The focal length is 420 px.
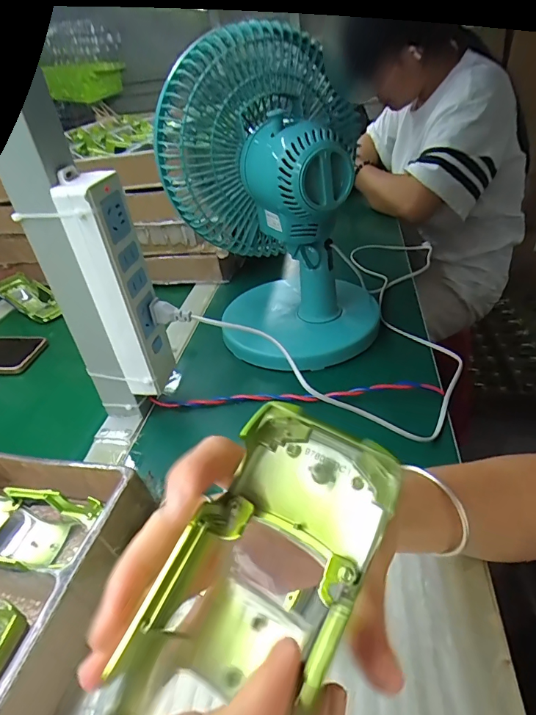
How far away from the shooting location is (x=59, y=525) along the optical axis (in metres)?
0.332

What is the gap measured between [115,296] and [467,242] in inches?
34.95

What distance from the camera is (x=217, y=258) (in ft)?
2.184

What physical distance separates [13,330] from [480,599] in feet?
2.456

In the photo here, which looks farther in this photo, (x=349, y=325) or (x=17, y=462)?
(x=349, y=325)

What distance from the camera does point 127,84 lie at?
196.5 centimetres

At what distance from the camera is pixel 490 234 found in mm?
992

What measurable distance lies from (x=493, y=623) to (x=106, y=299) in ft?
1.168

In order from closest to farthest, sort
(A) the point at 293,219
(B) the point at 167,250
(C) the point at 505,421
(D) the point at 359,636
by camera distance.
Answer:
1. (D) the point at 359,636
2. (A) the point at 293,219
3. (B) the point at 167,250
4. (C) the point at 505,421

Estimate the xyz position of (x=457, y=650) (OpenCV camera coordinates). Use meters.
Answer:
(0.111, 0.171, 0.246)

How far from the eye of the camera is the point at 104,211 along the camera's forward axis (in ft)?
1.050

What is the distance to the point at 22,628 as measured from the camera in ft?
0.799

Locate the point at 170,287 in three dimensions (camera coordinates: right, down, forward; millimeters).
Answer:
(-162, -117, 704)

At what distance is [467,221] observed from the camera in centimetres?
92.9

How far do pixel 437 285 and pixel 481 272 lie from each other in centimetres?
10.8

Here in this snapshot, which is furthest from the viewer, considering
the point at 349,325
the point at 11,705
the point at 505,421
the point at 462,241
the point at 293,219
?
the point at 505,421

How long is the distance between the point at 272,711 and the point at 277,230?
0.397 metres

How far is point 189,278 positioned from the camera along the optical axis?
69.5 cm

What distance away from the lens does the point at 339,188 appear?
14.79 inches

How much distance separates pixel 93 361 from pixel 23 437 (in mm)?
251

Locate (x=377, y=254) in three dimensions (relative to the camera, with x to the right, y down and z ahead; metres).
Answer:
(0.189, -0.178, 0.730)

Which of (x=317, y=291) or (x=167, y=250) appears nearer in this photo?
(x=317, y=291)

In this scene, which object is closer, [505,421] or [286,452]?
[286,452]
